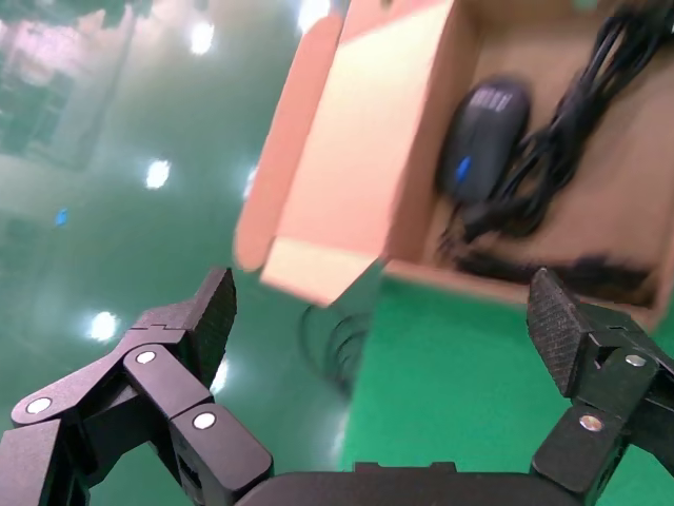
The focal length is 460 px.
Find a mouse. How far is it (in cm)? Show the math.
Pixel: (491, 116)
Edges: (454, 202), (509, 77)
Size in pixels = √((509 - 454)² + (202 - 77)²) = 137 px
Physical size ≈ 10.4 cm
Depth = focal length · physical size / size in pixels = 460 · 10.4 / 137 = 34.9 cm
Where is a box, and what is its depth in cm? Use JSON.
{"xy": [344, 211], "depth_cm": 39.6}
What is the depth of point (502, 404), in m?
0.326
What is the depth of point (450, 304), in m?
0.360
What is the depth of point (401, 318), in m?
0.380
